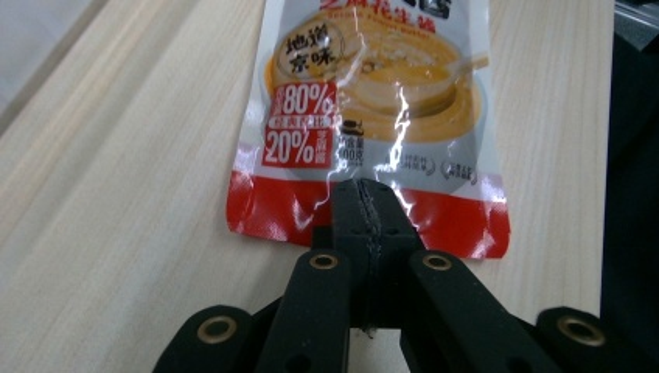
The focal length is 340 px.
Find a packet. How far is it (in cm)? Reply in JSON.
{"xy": [369, 106], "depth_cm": 11.1}
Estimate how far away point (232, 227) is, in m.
0.107
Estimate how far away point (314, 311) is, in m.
0.056
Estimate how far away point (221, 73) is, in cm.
12.7
